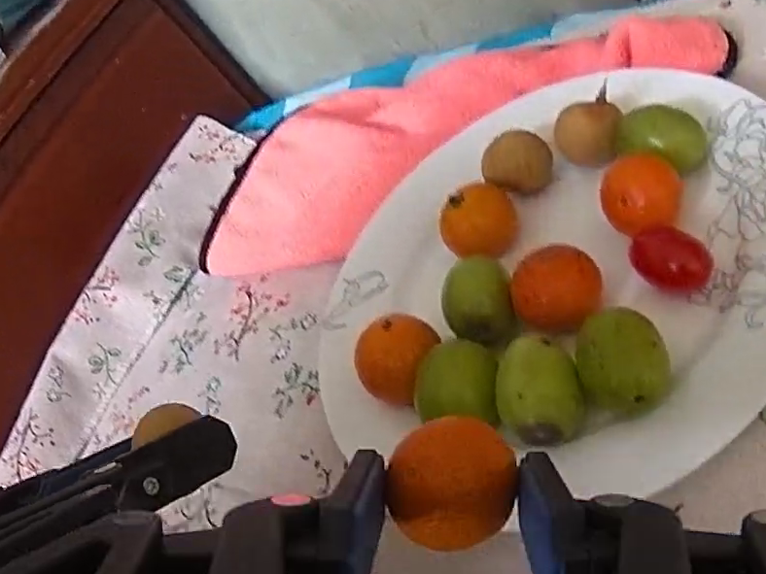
[request] What's the minimum gripper opening that fits around the red tomato? (in centimetres)
[reply] 2.0 centimetres
[request] between the red tomato and the mandarin which is further from camera
[reply] The red tomato
